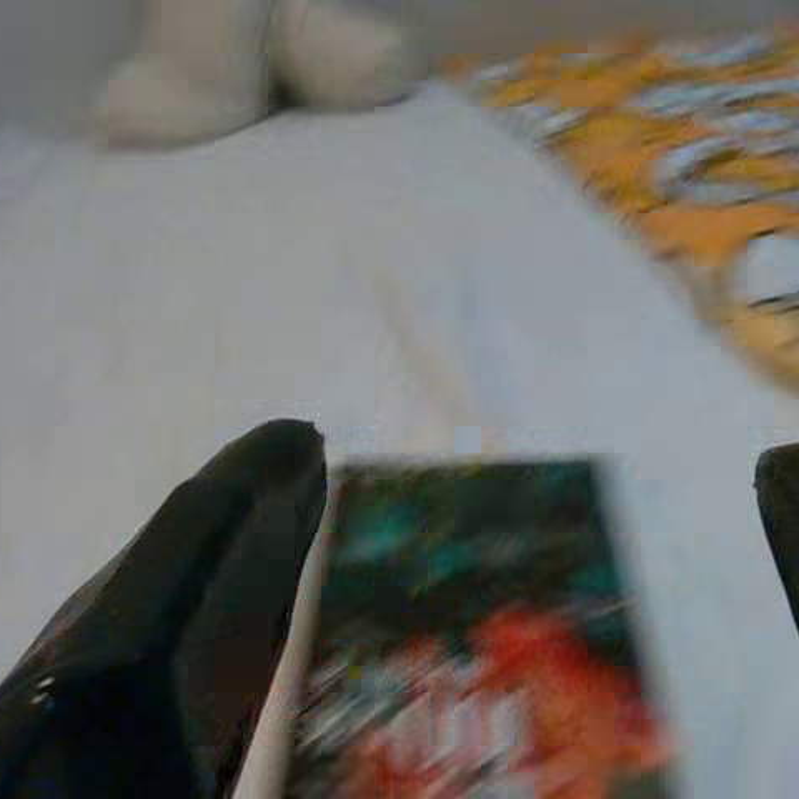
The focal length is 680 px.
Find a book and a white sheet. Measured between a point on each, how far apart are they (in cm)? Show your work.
Book: pixel (475, 669), depth ≈ 27.6 cm
White sheet: pixel (387, 275), depth ≈ 58.6 cm
Offset in the image plane ≈ 23.3 cm
Depth offset = 58.6 - 27.6 = 31.0 cm
Straight-line distance = √(offset in the image plane² + depth offset²) = √(23.3² + 31.0²) = 38.8 cm
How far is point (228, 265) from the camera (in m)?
0.629
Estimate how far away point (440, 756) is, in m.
0.251
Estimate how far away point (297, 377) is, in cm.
47.3
